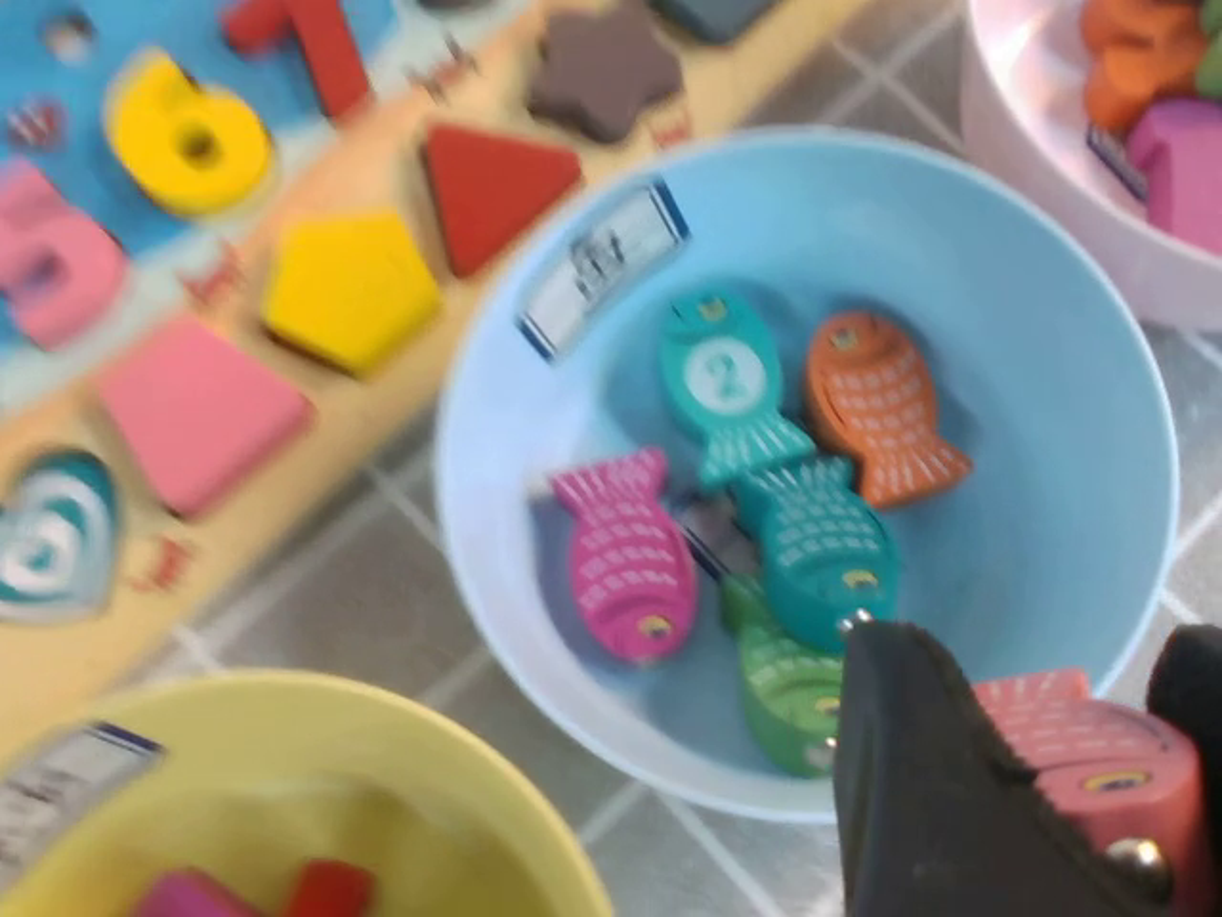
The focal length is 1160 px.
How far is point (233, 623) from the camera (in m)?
0.231
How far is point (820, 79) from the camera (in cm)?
26.8
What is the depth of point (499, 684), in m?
0.226
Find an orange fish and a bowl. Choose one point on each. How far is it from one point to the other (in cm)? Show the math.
Orange fish: pixel (883, 405), depth ≈ 22.8 cm
Bowl: pixel (1070, 383), depth ≈ 21.3 cm
Difference in the image plane ≈ 3.0 cm
Depth difference = 22.8 - 21.3 = 1.5 cm
Straight-line distance = sqrt(difference in the image plane^2 + depth difference^2) = sqrt(3.0^2 + 1.5^2) = 3.4 cm
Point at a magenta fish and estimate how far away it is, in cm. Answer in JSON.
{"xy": [629, 558], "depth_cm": 21.9}
